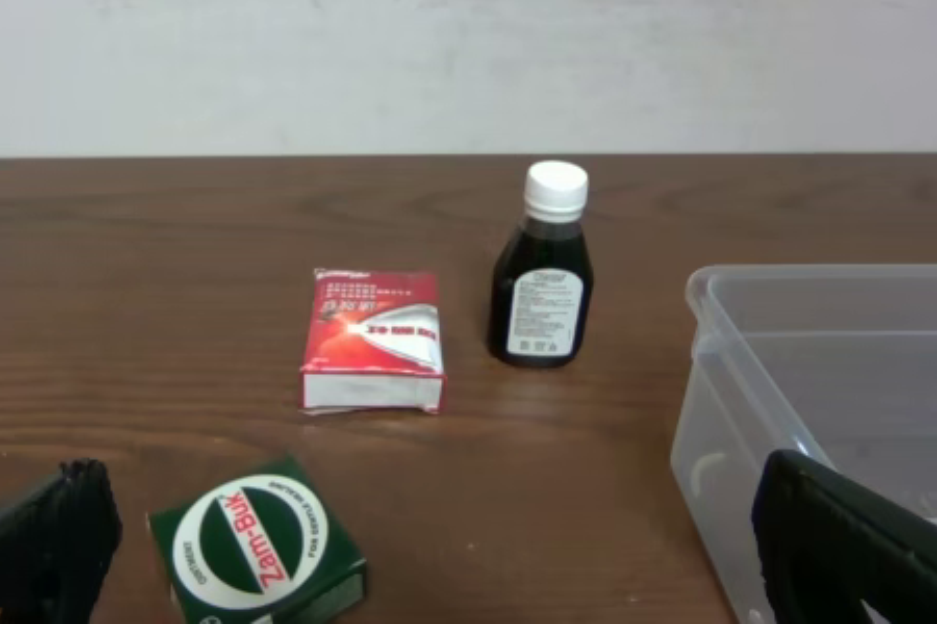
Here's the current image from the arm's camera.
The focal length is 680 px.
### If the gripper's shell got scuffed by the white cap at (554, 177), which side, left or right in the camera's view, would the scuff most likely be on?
right

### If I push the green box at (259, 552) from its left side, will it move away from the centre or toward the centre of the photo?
toward the centre

